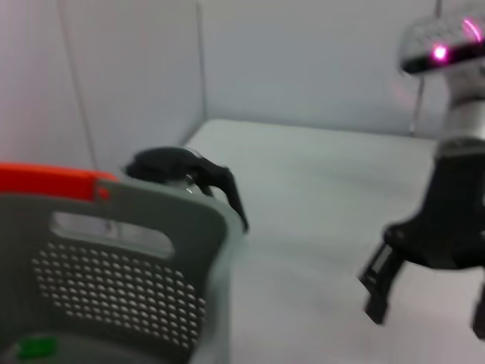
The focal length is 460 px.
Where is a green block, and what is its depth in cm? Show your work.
Location: (35, 348)
Edges: (19, 349), (56, 346)
Span in the image = √((56 − 19)² + (349 − 346)²) = 37 px
Actual span ≈ 3.4 cm
Depth = focal length × actual span / span in the image = 460 × 3.4 / 37 = 42.3 cm
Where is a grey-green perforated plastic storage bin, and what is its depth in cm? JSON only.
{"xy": [85, 290], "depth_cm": 41.0}
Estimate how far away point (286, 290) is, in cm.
49.7
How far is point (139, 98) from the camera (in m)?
0.629
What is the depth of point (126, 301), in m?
0.401
